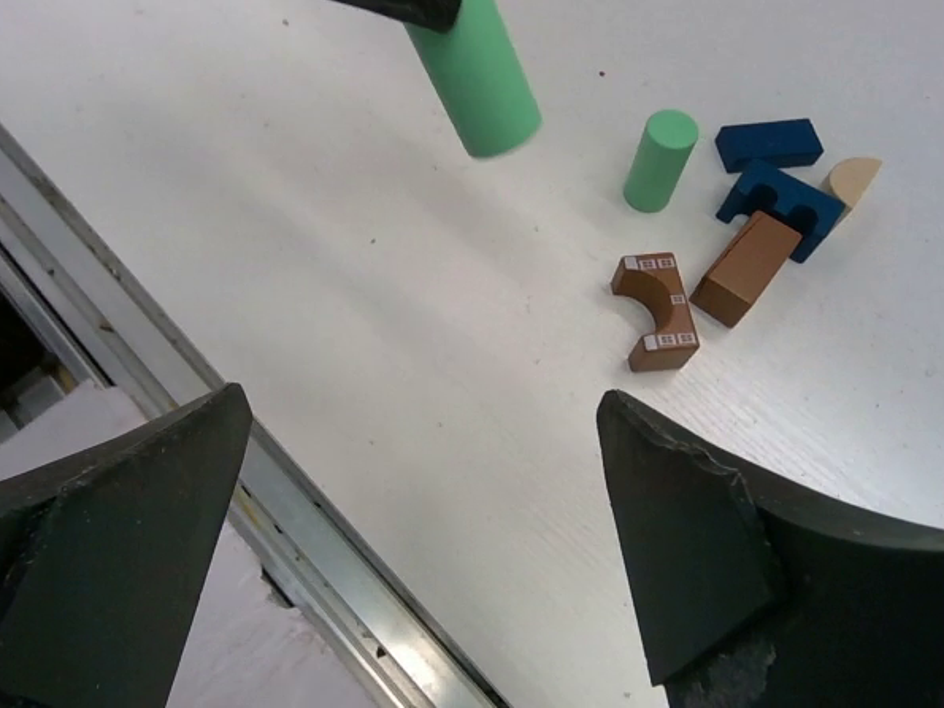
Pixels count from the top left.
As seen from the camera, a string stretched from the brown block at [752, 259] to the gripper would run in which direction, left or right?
left
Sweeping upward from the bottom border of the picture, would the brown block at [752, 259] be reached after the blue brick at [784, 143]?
no
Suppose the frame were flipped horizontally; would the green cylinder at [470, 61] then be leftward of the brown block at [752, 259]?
no
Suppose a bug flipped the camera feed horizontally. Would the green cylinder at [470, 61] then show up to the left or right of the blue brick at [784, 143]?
right
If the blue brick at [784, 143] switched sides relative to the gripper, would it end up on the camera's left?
yes
